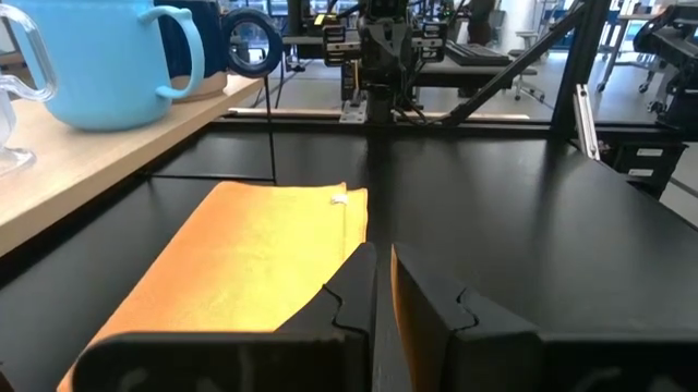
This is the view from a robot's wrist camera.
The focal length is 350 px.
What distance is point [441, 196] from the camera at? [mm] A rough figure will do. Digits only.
474
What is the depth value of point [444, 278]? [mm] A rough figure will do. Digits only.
79
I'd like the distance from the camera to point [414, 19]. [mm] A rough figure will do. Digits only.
531
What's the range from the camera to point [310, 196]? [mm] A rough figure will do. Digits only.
461
